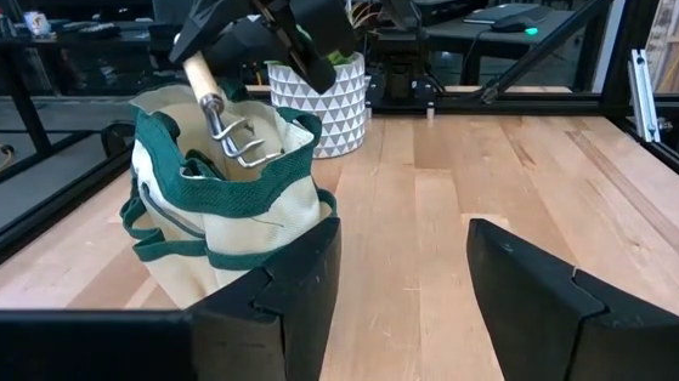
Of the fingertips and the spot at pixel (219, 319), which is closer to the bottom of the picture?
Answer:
the spot at pixel (219, 319)
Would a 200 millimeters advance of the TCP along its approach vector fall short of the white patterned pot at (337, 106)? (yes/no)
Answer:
yes
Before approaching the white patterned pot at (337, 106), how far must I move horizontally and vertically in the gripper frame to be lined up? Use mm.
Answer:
51 millimeters left, then 47 millimeters down
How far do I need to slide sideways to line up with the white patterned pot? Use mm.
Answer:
51 millimeters left
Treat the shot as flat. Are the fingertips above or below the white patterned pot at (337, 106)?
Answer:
below
